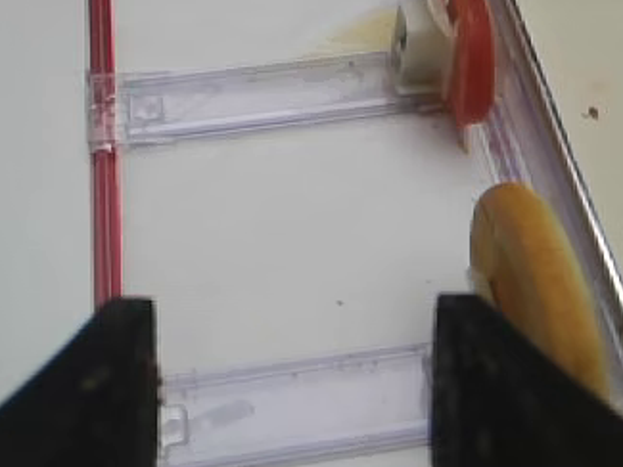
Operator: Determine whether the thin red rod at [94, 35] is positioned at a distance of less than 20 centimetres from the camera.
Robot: No
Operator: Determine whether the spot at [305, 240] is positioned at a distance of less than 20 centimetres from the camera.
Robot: No
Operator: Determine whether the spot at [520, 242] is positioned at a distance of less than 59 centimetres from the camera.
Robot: Yes
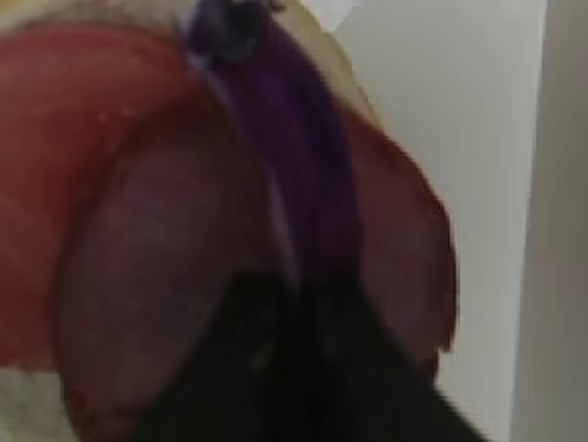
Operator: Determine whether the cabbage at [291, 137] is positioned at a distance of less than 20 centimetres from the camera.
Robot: Yes
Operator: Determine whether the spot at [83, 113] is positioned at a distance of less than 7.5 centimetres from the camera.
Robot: No
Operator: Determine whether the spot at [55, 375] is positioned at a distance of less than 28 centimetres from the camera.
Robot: Yes
